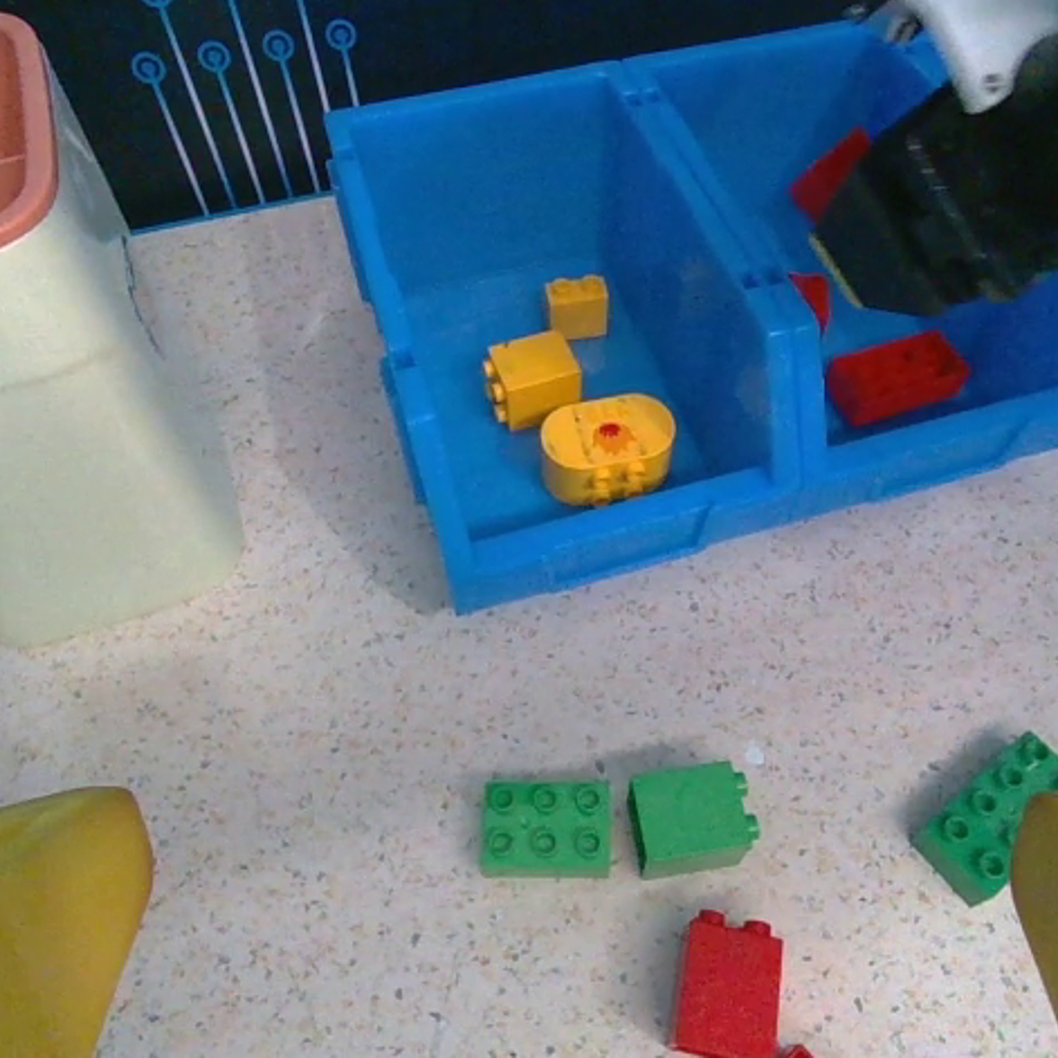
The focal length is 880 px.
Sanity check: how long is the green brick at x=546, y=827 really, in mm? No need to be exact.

approx. 47mm

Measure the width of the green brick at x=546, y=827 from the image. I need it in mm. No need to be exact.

approx. 33mm

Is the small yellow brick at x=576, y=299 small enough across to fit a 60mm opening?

yes

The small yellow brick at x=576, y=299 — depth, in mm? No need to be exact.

approx. 463mm

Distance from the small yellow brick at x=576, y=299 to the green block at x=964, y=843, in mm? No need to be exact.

approx. 309mm

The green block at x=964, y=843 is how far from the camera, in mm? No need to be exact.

approx. 319mm

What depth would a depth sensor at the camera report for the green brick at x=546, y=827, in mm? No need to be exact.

approx. 326mm

